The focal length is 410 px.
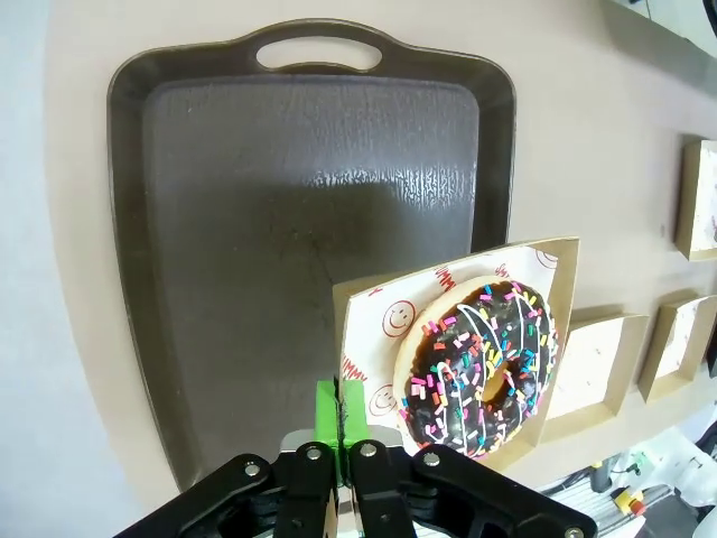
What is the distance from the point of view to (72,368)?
0.293 meters

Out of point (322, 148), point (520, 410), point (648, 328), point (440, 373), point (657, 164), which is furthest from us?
point (648, 328)

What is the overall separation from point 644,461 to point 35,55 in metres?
1.217

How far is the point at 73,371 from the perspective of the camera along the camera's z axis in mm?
294

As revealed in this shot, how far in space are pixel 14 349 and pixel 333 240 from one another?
310 mm

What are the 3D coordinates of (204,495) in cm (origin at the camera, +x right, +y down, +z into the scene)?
(-3.5, 5.1, 8.2)

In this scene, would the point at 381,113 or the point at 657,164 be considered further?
the point at 657,164

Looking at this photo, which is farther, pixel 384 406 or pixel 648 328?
pixel 648 328

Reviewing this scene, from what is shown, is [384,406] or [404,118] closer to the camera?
[384,406]

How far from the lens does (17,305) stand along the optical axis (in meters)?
0.265

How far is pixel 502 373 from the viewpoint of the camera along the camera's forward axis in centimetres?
17.8

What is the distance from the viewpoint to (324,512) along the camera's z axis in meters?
0.078

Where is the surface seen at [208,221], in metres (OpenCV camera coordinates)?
(-0.103, -0.040, 0.279)

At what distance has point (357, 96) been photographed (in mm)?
271

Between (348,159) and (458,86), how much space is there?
0.340ft

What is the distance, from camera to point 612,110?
12.50 inches

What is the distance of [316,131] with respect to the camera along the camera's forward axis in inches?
10.78

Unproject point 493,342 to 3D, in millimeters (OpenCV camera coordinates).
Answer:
(61, 28, 166)

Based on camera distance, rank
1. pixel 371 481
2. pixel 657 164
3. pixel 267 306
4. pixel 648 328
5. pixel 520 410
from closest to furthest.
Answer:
pixel 371 481
pixel 520 410
pixel 267 306
pixel 657 164
pixel 648 328

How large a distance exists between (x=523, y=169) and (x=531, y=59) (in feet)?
0.322

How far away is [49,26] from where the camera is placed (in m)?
0.203

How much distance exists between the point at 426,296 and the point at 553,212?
0.245m

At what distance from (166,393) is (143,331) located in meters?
0.064
